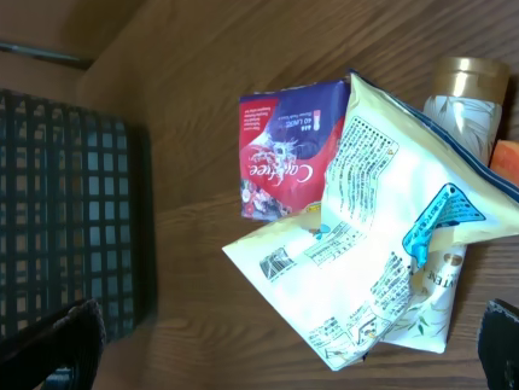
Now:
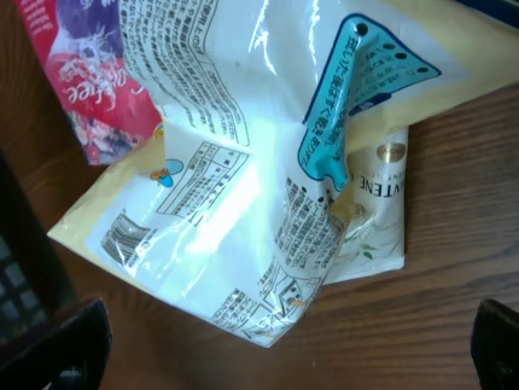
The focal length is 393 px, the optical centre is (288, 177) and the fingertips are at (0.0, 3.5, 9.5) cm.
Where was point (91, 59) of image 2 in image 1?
[279, 155]
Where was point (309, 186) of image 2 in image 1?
[404, 258]
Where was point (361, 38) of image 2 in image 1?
[451, 193]
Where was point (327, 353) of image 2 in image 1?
out of view
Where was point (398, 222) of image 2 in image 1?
[447, 310]
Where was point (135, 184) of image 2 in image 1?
[297, 232]
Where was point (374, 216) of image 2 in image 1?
[433, 297]
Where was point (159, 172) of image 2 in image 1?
[315, 229]
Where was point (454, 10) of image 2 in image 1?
[496, 192]
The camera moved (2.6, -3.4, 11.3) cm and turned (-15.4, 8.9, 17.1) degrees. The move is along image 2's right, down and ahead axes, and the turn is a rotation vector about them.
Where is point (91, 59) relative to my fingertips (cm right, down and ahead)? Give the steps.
In image 1: (279, 155)
Lens distortion: small
Corrected for the turn = (279, 155) rotated by (15.4, -8.9, -17.1) degrees = (193, 58)
Shift in x = 193 - 91 = 102 px
Pixels from centre = 193 - 288 = -95 px
Depth = (focal length * move right - pixels from centre * move ahead) / shift = (393 * 2.6 - (-95) * 11.3) / 102 = (1021.8 - (-1073.5)) / 102 = 2095.3 / 102 = 20.5 cm
Right of the camera = (x - centre x) * depth / focal length = (91 - 288) * 20.5 / 393 = -10.3 cm
Down from the camera = (y - centre y) * depth / focal length = (59 - 177) * 20.5 / 393 = -6.2 cm
Offset = (right, down, depth) - fingertips = (-10.3, -6.2, 20.5) - (0.0, 3.5, 9.5) = (-10.3, -9.7, 11.0) cm
Between the fingers? no
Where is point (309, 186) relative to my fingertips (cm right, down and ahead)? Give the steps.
In image 1: (404, 258)
Lens distortion: small
Corrected for the turn = (404, 258) rotated by (15.4, -8.9, -17.1) degrees = (342, 124)
Shift in y = 124 - 186 = -62 px
Pixels from centre = 124 - 177 = -53 px
Depth = (focal length * move down - pixels from centre * move ahead) / shift = (393 * (-3.4) - (-53) * 11.3) / (-62) = (-1336.2 - (-598.9)) / (-62) = -737.3 / (-62) = 11.9 cm
Right of the camera = (x - centre x) * depth / focal length = (309 - 288) * 11.9 / 393 = 0.6 cm
Down from the camera = (y - centre y) * depth / focal length = (186 - 177) * 11.9 / 393 = 0.3 cm
Offset = (right, down, depth) - fingertips = (0.6, 0.3, 11.9) - (0.0, 3.5, 9.5) = (0.6, -3.2, 2.4) cm
Between the fingers? no
